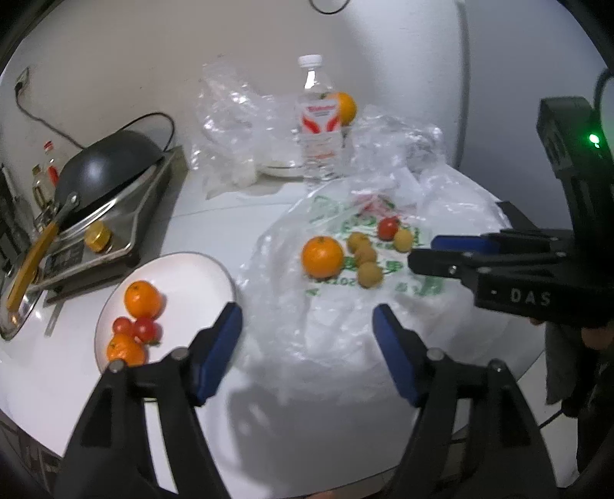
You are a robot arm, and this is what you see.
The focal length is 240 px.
foreground pick, the surface at x=480, y=290 vs the surface at x=502, y=241: surface at x=480, y=290
foreground pick, the surface at x=274, y=175 vs the surface at x=396, y=276: surface at x=396, y=276
foreground pick, the surface at x=429, y=68 vs the surface at x=492, y=177: surface at x=492, y=177
sensor-to-surface at x=322, y=445 distance (millimeters): 124
